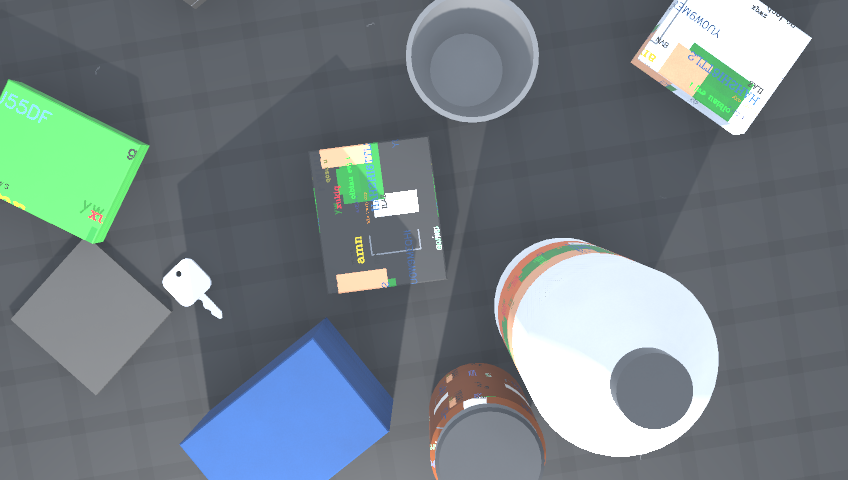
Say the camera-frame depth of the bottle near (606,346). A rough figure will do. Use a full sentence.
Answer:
From the viewpoint of this photo, the bottle near (606,346) is 51 centimeters away.
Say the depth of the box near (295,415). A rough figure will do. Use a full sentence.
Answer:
From the viewpoint of this photo, the box near (295,415) is 69 centimeters away.
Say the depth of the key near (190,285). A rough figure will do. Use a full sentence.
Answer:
From the viewpoint of this photo, the key near (190,285) is 78 centimeters away.
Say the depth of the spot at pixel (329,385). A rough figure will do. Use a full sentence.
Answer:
From the viewpoint of this photo, the spot at pixel (329,385) is 69 centimeters away.
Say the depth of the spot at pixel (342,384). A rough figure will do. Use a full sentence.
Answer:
From the viewpoint of this photo, the spot at pixel (342,384) is 69 centimeters away.
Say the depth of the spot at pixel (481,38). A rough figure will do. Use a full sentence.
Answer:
From the viewpoint of this photo, the spot at pixel (481,38) is 77 centimeters away.
